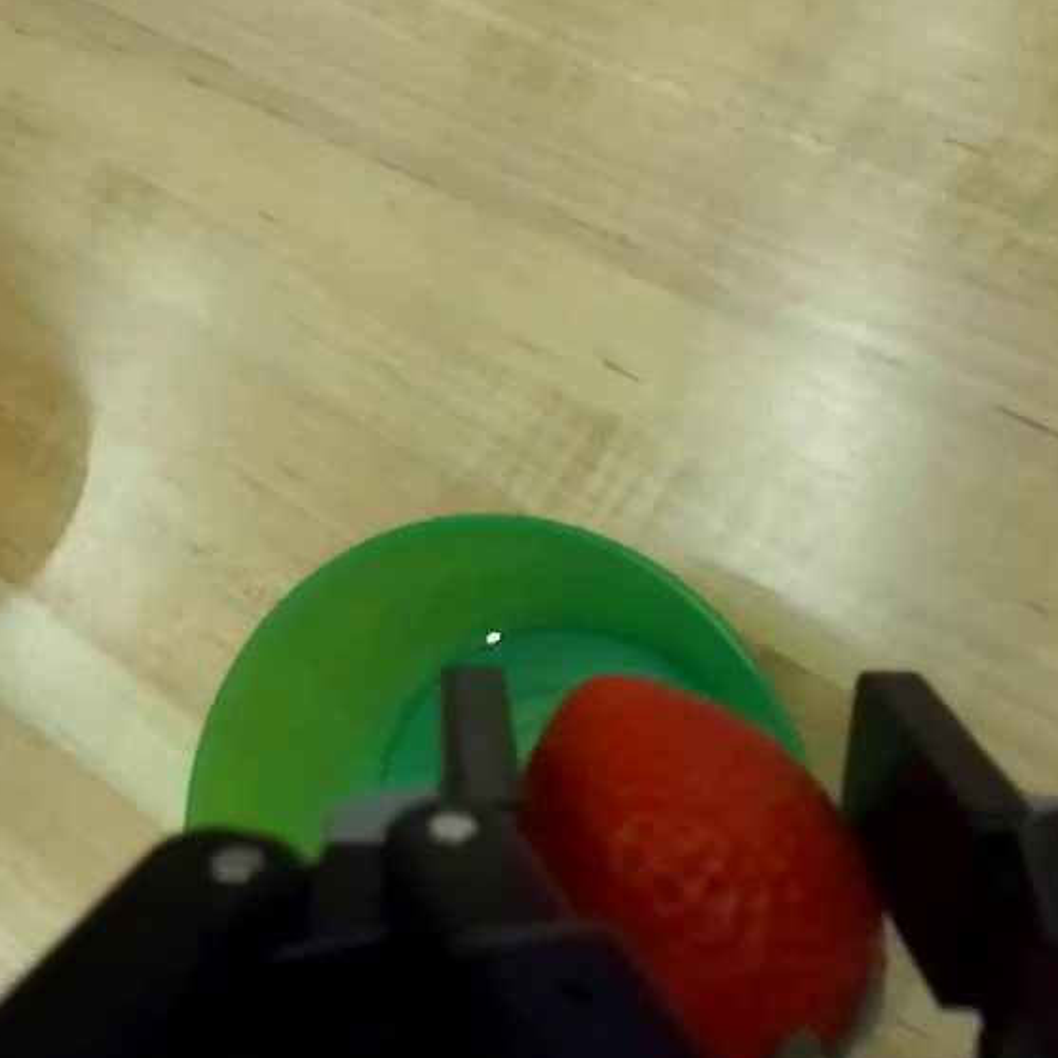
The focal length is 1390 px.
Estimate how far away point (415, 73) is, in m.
0.31
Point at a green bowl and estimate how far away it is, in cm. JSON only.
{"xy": [504, 591], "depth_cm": 26.6}
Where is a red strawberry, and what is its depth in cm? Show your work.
Position in the image: (690, 838)
Edges: (566, 701), (850, 1018)
Span in pixels = √((850 - 566)² + (1018 - 701)²) = 426 px
Real span ≈ 4.8 cm
Distance = focal length · real span / span in pixels = 1390 · 4.8 / 426 = 15.7 cm
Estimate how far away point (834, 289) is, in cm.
26.7
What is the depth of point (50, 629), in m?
0.34
